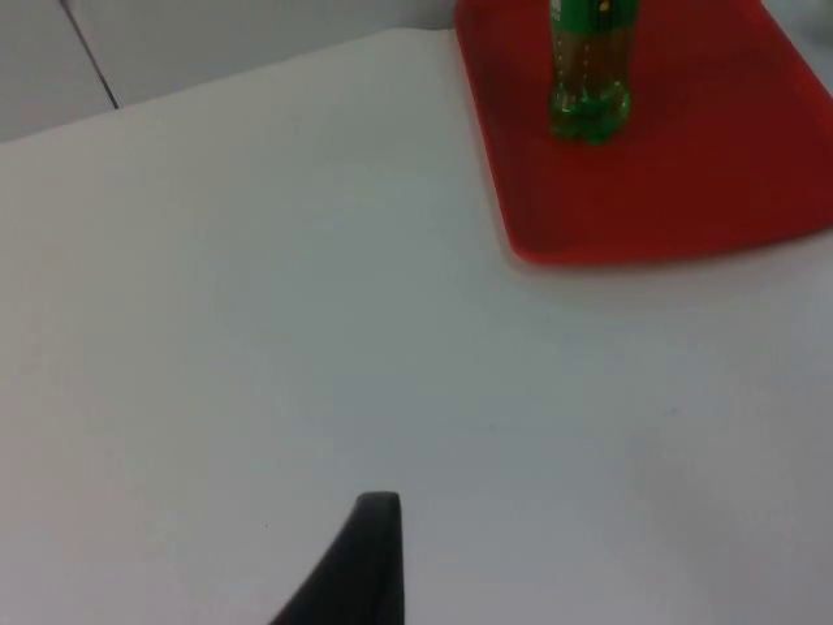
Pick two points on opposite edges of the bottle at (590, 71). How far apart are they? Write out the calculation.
Actual size ~ 5.2 cm
Edges: (555, 71), (628, 71)
Size in pixels = 628 - 555 = 73 px
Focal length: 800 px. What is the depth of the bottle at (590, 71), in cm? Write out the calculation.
Distance = focal length * actual size / size in pixels = 800 * 5.2 / 73 = 57.0 cm
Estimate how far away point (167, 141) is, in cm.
69.0
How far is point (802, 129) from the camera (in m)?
0.594
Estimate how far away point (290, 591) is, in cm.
42.2
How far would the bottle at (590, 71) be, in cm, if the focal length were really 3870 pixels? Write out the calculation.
Distance = focal length * actual size / size in pixels = 3870 * 5.2 / 73 = 275.7 cm
